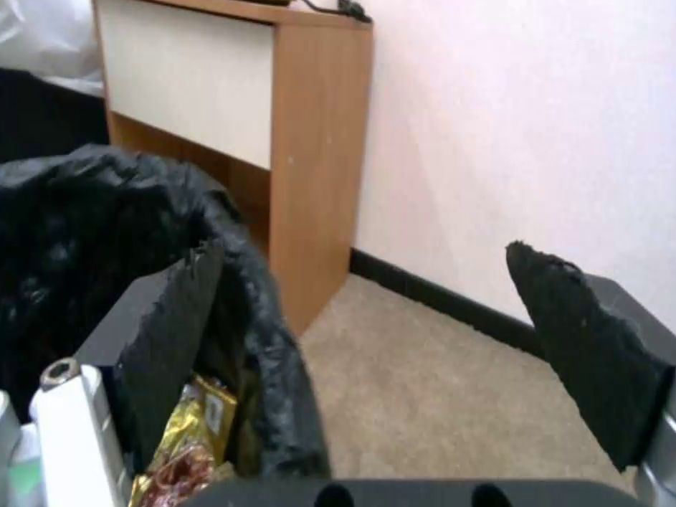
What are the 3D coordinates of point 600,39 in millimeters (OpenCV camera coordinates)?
(426, -261, 560)

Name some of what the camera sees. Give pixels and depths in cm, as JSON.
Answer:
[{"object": "glossy gold-brown wrapper", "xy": [184, 439], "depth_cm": 36.0}]

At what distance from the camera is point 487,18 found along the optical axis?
625mm

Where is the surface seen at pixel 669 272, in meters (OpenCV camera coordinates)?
(0.573, 0.024, 0.598)

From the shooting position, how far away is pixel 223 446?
358 mm

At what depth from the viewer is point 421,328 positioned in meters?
0.766

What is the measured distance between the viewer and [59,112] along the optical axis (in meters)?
0.667

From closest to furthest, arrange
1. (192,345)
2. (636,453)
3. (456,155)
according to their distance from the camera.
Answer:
1. (636,453)
2. (192,345)
3. (456,155)

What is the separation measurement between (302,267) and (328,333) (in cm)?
13.3

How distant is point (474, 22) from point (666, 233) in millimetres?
427

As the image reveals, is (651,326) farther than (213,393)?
No

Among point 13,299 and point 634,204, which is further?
point 634,204

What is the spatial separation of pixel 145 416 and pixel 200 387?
304mm

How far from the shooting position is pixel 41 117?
2.115ft

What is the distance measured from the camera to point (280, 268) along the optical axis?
1.926 ft

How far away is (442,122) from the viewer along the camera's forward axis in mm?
706

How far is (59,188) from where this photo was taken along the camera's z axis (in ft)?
0.733
